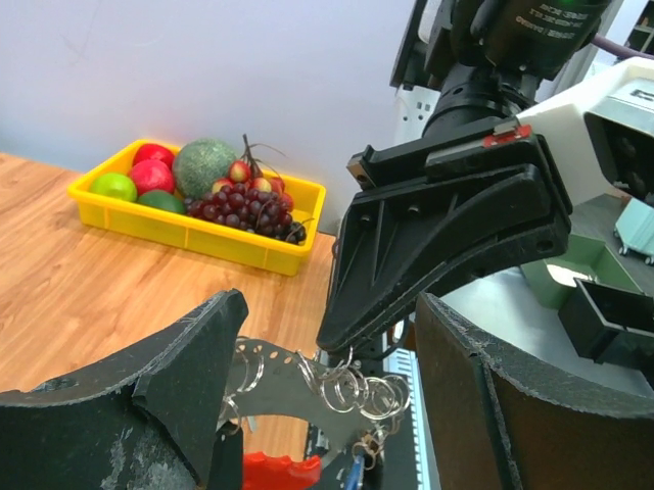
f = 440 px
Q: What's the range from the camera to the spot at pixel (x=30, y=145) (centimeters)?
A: 87.6 centimetres
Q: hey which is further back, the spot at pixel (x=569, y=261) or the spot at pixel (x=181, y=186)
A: the spot at pixel (x=569, y=261)
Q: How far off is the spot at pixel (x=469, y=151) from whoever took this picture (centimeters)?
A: 19.3 centimetres
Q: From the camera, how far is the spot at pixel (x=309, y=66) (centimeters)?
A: 76.0 centimetres
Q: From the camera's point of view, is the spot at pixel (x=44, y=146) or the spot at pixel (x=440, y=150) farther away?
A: the spot at pixel (x=44, y=146)
